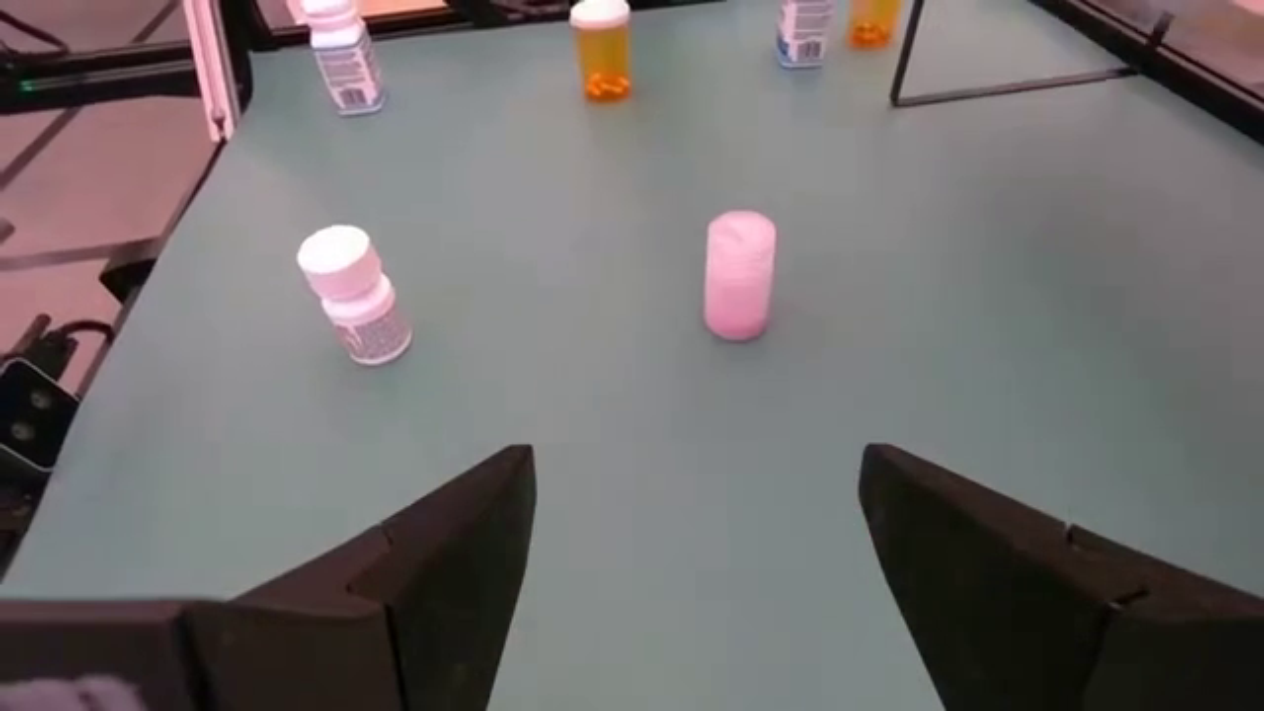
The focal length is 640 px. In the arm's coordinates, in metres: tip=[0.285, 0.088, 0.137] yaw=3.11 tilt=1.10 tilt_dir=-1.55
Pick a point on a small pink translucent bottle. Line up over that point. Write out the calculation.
Small pink translucent bottle: at (743, 230)
Where the gripper would land: (706, 703)
Gap right in the image ≈ 0.030 m
Gap up in the image ≈ 0.184 m
Image right, in the arm's axes = (cos(yaw), sin(yaw)) = (cos(3.11), sin(3.11)) = (-1.000, 0.032)
Image up, in the arm's axes = (-sin(yaw), cos(yaw)) = (-0.032, -1.000)
Move = gap right × image right + gap up × image up = 0.030 × (-1.000, 0.032) + 0.184 × (-0.032, -1.000) = (-0.036, -0.183) m
Target = tip + move = (0.285, 0.088) + (-0.036, -0.183) = (0.249, -0.095) m
Distance to move = √((-0.036)² + (-0.183)²) = 0.187 m
Lined up already (within 0.02 m)? 0.187 ≥ 0.02, so no
